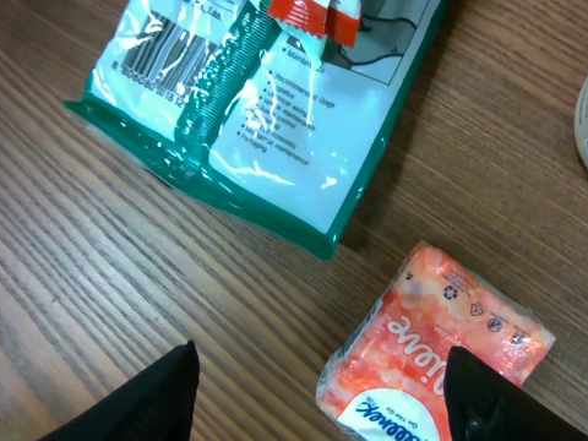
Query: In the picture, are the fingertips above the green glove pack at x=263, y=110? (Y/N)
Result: N
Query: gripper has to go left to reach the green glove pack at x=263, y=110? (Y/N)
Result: Y
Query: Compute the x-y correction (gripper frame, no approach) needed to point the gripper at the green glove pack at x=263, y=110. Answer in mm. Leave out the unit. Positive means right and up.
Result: -24, 44
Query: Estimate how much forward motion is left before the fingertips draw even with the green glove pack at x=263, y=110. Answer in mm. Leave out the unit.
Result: 94
